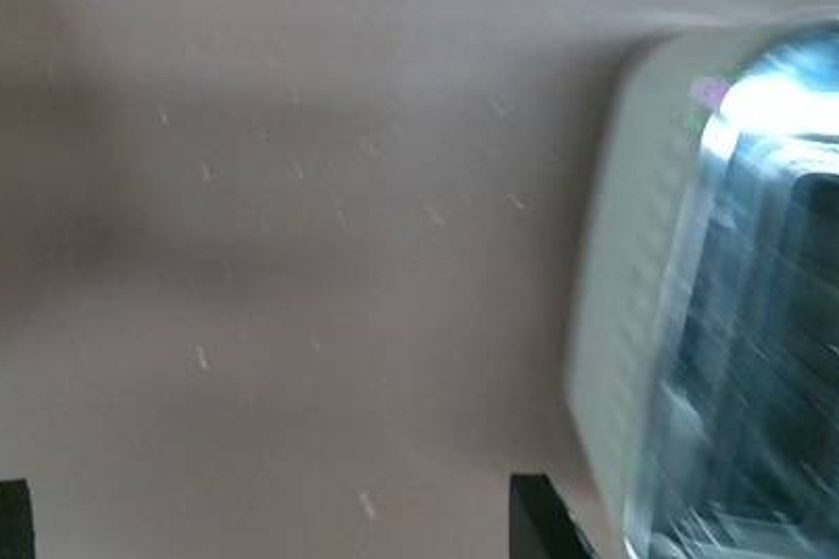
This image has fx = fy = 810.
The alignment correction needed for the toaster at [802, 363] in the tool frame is 20 centimetres right and 2 centimetres down.
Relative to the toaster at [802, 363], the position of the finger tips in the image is lower.
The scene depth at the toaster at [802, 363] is 31 centimetres.
